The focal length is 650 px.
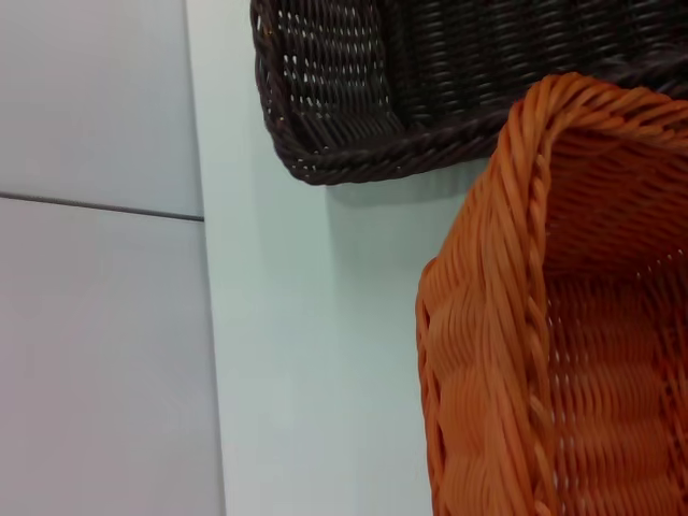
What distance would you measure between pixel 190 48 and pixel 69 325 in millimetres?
258

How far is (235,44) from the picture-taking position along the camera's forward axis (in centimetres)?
52.5

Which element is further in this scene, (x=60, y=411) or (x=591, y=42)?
(x=60, y=411)

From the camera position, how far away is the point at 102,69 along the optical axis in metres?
0.52

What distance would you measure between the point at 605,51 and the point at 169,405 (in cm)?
37.6

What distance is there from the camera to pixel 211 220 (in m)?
0.55

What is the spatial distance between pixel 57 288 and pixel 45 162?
9.4 centimetres

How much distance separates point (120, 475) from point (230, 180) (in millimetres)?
236

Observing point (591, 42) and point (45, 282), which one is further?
point (45, 282)

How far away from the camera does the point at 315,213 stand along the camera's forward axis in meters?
0.46

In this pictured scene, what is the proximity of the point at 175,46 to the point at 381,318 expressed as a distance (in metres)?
0.33

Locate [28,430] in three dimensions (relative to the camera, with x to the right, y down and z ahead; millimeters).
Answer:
(-198, 109, 425)

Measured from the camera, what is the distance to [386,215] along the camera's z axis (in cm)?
41.9

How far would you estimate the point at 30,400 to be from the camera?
429 millimetres

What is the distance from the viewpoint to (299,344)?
1.548 ft

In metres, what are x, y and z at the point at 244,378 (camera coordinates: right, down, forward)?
(-0.072, 0.092, 0.509)

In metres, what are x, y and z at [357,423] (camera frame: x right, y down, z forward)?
(0.014, 0.108, 0.435)

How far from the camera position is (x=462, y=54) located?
359 mm

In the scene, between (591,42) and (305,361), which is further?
(305,361)

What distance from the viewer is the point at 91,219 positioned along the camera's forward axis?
0.49 meters

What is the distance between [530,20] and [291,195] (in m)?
0.21
